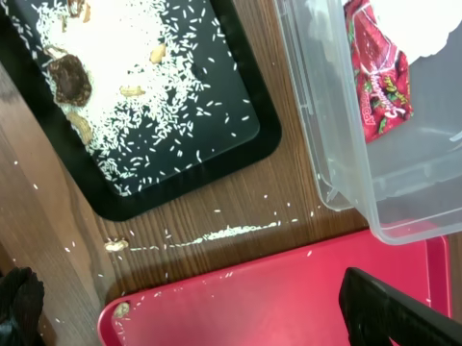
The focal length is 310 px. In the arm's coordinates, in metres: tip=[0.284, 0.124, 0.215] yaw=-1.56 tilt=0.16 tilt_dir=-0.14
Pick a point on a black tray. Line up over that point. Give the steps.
Black tray: pixel (170, 144)
Spot straight below the gripper: (184, 141)
Error right in the picture ≈ -0.013 m
Error up in the picture ≈ -0.003 m
Picture right, in the arm's axes = (cos(yaw), sin(yaw)) = (cos(-1.56), sin(-1.56)) = (0.011, -1.000)
Picture up, in the arm's axes = (-sin(yaw), cos(yaw)) = (1.000, 0.011)
Move = error right · picture right + error up · picture up = -0.013 · (0.011, -1.000) + (-0.003) · (1.000, 0.011) = (-0.003, 0.013) m
Target = tip + move = (0.284, 0.124) + (-0.003, 0.013) = (0.281, 0.137) m
Distance to move = √((-0.003)² + 0.013²) = 0.013 m
Lined up already (within 0.02 m)? 0.013 < 0.02, so yes
